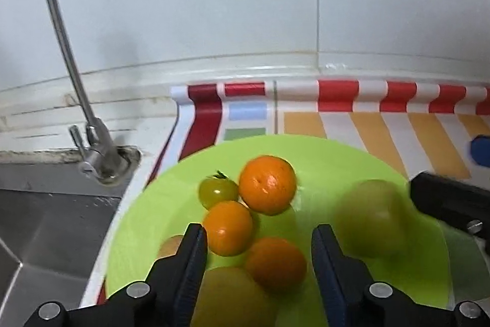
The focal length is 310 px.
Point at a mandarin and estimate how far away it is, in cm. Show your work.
Position in the image: (266, 184)
Endpoints: (239, 177), (296, 193)
Apparent size = √((296 − 239)² + (193 − 177)²) = 59 px
Actual size ≈ 4.1 cm
Depth = focal length × actual size / apparent size = 310 × 4.1 / 59 = 21.5 cm
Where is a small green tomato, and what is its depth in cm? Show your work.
Position in the image: (218, 192)
Endpoints: (197, 197), (236, 184)
Apparent size = √((236 − 197)² + (197 − 184)²) = 41 px
Actual size ≈ 2.9 cm
Depth = focal length × actual size / apparent size = 310 × 2.9 / 41 = 21.9 cm
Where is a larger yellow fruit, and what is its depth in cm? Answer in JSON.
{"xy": [230, 315], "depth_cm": 12.4}
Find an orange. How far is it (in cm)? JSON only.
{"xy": [276, 263], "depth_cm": 15.6}
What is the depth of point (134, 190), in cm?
26.2
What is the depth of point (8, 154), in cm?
33.3
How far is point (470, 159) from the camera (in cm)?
25.7
